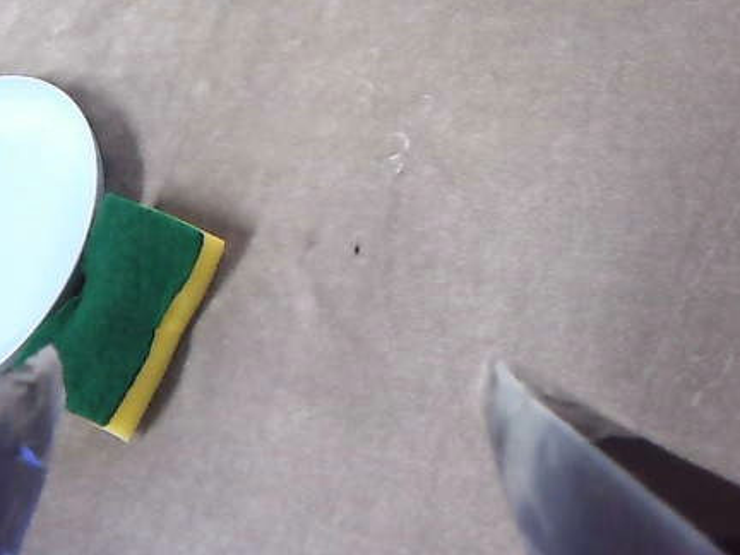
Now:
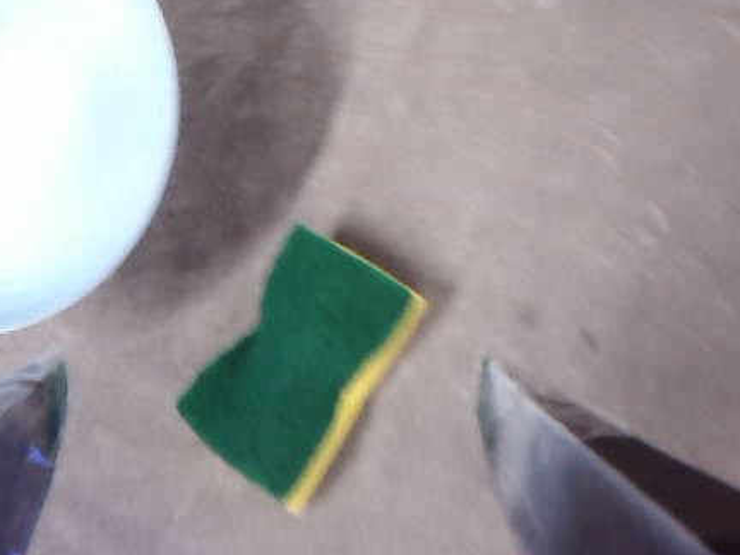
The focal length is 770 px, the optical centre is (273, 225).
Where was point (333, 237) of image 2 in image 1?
[152, 205]
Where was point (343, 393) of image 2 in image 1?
[156, 328]
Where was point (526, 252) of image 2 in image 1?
[305, 188]
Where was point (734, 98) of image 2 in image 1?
[455, 35]
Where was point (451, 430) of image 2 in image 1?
[252, 346]
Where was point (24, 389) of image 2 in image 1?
on the gripper
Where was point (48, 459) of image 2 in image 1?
on the gripper
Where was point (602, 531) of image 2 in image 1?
on the gripper
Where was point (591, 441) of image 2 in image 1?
on the gripper
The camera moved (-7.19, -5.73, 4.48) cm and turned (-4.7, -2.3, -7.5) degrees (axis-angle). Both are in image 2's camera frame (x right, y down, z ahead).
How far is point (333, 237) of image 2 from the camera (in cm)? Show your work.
Same point in image 1: (152, 205)
Lens distortion: small
Corrected for the turn = (152, 205) rotated by (4.7, 2.3, 7.5) degrees = (191, 128)
Disparity in x = 191 − 333 = -142 px
Pixels from centre = 191 − 273 = -82 px
Depth = (focal length × move right − pixels from centre × move ahead) / disparity = (770 × (-7.19) − (-82) × 4.48) / (-142) = (-5536.3 − (-367.36)) / (-142) = -5168.94 / (-142) = 36.4 cm
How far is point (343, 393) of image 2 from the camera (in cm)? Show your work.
Same point in image 1: (156, 328)
Lens distortion: small
Corrected for the turn = (156, 328) rotated by (4.7, 2.3, 7.5) degrees = (180, 250)
Disparity in x = 180 − 343 = -163 px
Pixels from centre = 180 − 273 = -93 px
Depth = (focal length × move right − pixels from centre × move ahead) / disparity = (770 × (-7.19) − (-93) × 4.48) / (-163) = (-5536.3 − (-416.64)) / (-163) = -5119.66 / (-163) = 31.4 cm
